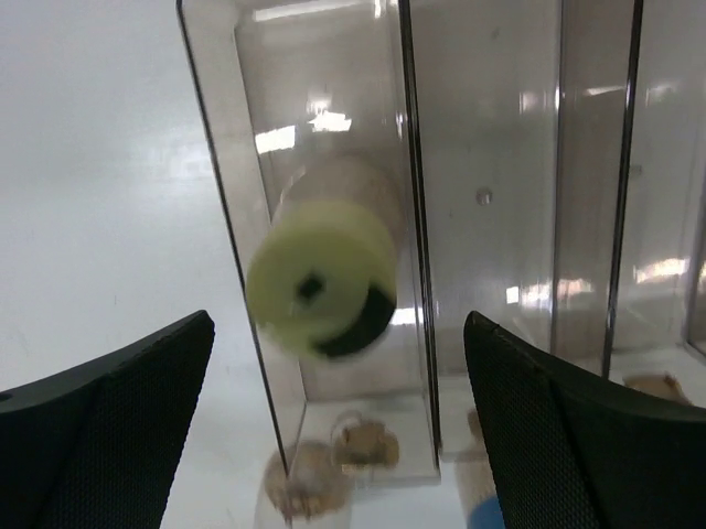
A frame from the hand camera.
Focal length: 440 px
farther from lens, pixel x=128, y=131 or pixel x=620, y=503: Pixel x=128, y=131
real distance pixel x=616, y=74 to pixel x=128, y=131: 245 mm
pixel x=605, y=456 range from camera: 63 mm
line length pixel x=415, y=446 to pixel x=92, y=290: 216 mm
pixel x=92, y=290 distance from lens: 255 mm
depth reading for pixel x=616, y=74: 208 mm
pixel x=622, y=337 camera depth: 258 mm
